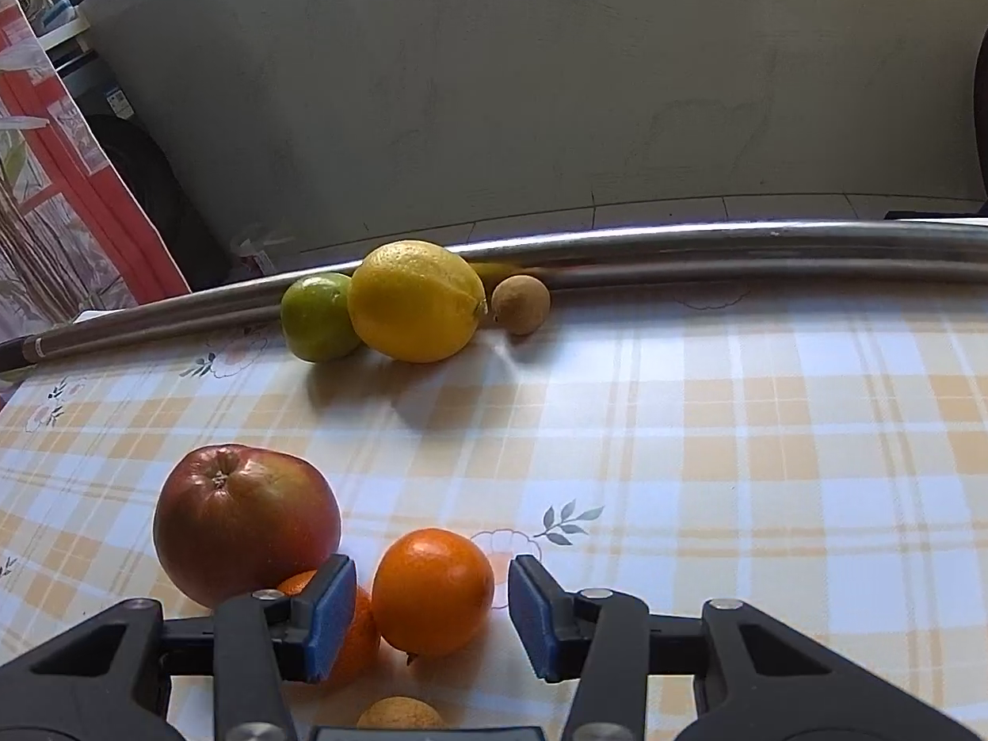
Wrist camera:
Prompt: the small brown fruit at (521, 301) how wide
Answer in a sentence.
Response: I'd estimate 26 millimeters.

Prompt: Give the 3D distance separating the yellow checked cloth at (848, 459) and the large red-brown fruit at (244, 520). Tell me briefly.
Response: Looks like 203 millimeters.

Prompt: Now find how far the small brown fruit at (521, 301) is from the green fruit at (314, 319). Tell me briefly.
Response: 101 millimeters

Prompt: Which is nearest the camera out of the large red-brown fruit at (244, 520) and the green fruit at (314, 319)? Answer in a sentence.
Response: The large red-brown fruit is in front.

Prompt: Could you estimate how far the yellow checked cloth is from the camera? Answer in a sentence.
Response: Its depth is about 166 millimeters.

